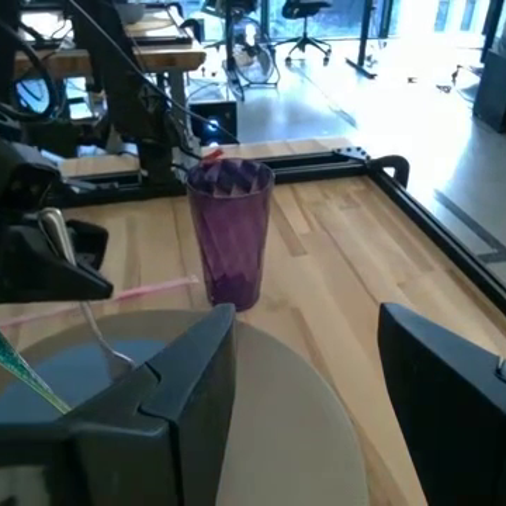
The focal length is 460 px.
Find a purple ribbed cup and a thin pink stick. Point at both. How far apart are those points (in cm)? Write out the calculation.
Purple ribbed cup: pixel (228, 182), depth ~ 50.0 cm
Thin pink stick: pixel (174, 283), depth ~ 56.8 cm
Gap in the image plane ~ 13.6 cm
Depth gap = 56.8 - 50.0 = 6.8 cm
Distance = sqrt(gap in the image plane**2 + depth gap**2) = sqrt(13.6**2 + 6.8**2) = 15.2 cm
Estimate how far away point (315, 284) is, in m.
0.571
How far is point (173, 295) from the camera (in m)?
0.548
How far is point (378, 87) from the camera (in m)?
4.097
